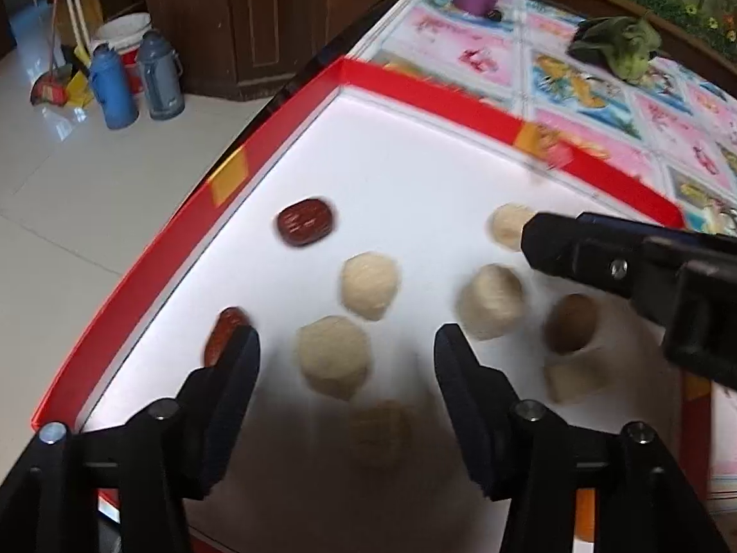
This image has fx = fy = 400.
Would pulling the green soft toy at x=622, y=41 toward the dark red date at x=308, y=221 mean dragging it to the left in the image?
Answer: yes
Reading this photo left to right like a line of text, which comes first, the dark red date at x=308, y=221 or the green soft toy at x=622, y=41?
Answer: the dark red date
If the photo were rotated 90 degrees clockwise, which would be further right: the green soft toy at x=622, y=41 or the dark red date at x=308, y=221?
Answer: the green soft toy
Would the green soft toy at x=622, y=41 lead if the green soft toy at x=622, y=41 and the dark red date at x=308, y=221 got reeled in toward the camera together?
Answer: no
